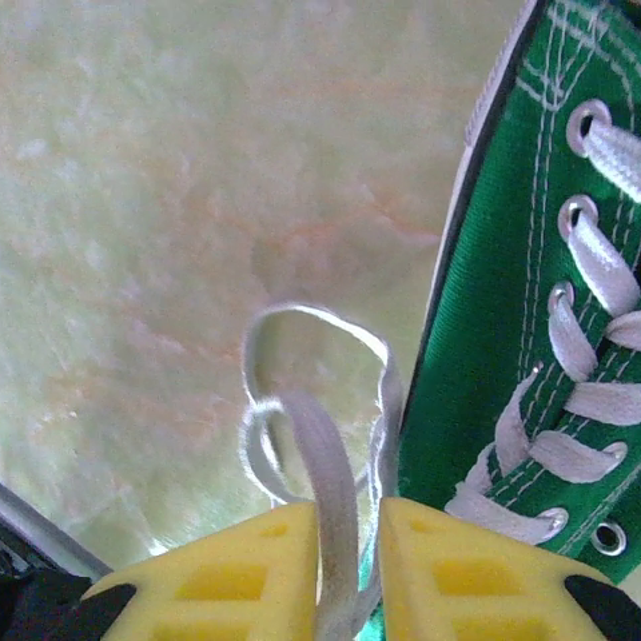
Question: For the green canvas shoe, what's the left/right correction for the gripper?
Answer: Right: 4.3 cm.

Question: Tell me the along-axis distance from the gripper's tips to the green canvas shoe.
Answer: 1.0 cm.

